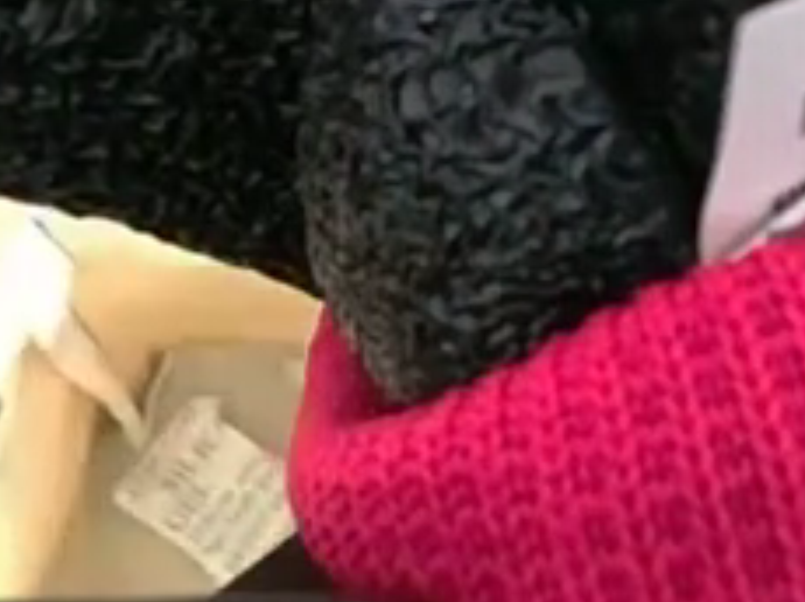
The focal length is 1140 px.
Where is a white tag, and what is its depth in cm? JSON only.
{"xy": [204, 484], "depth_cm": 33.5}
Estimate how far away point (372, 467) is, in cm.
6.1
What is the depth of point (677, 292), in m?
0.064
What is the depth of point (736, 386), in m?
0.061
